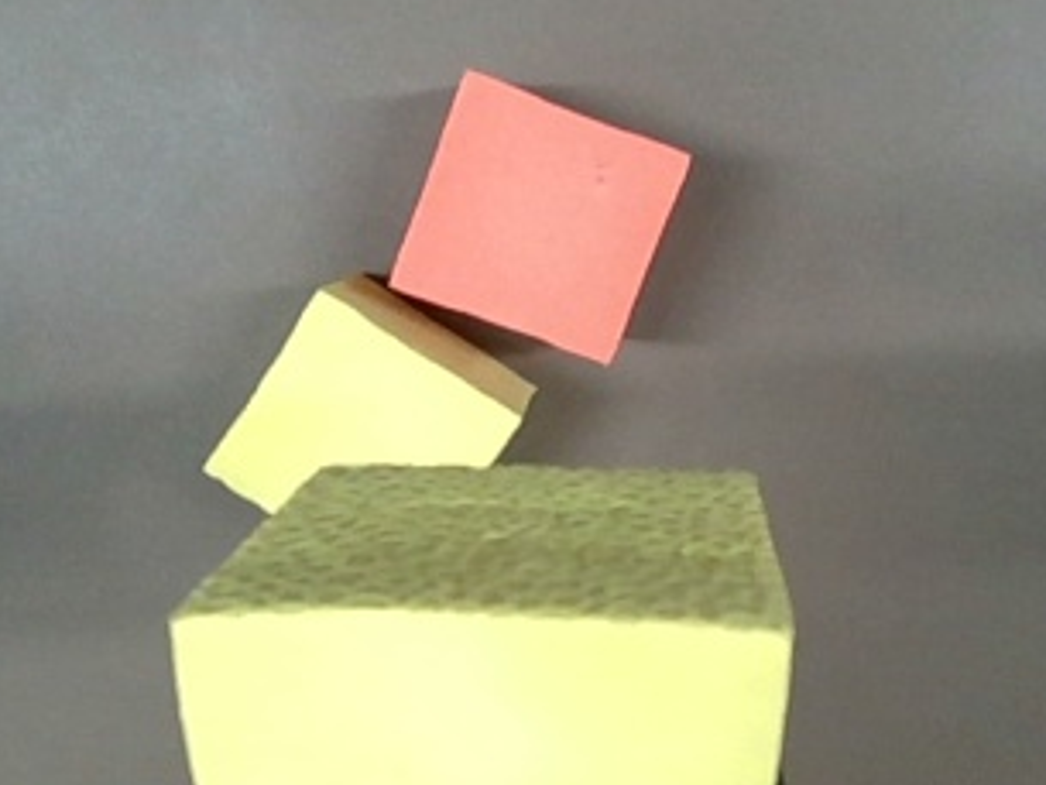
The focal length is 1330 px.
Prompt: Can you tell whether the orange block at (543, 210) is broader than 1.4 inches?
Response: Yes.

